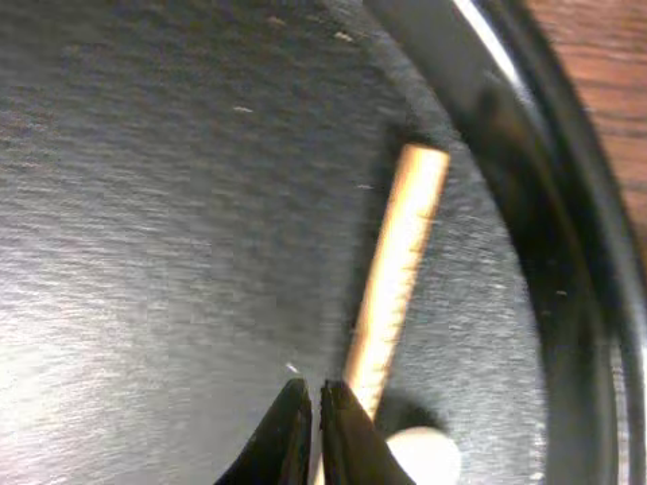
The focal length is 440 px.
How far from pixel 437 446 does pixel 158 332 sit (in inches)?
3.01

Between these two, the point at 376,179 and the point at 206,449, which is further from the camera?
the point at 206,449

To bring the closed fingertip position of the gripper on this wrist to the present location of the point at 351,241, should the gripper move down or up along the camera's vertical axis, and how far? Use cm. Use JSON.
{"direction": "up", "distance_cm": 3.5}

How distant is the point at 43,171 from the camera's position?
102 mm

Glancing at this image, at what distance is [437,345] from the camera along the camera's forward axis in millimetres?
108

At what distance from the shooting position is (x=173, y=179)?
100 mm

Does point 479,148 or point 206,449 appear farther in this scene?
point 206,449

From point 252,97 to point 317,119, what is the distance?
1.5 centimetres

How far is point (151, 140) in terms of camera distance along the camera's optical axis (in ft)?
0.32

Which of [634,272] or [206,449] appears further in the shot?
[206,449]

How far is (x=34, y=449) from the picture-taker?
121mm

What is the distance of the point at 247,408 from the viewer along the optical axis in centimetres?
11.4

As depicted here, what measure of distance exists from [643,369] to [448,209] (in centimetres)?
5.7

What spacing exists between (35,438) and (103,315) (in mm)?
46

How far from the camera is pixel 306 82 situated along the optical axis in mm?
93

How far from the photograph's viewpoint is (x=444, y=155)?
96mm

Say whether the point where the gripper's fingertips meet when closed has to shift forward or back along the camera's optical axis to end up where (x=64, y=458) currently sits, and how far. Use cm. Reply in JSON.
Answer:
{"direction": "forward", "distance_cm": 2.7}

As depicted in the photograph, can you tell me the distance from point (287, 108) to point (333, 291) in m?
0.04

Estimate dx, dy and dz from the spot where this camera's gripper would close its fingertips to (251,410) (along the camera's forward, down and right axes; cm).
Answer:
(1.9, 0.9, -1.7)

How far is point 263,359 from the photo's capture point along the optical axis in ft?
0.36

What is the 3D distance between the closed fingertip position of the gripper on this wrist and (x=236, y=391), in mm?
28

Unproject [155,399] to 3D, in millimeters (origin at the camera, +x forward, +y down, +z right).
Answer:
(115, 42, -45)

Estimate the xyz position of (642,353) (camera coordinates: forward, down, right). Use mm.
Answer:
(98, 25, 71)

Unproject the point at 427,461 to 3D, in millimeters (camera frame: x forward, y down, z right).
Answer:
(111, 56, 26)

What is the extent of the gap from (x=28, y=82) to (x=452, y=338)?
0.378 feet
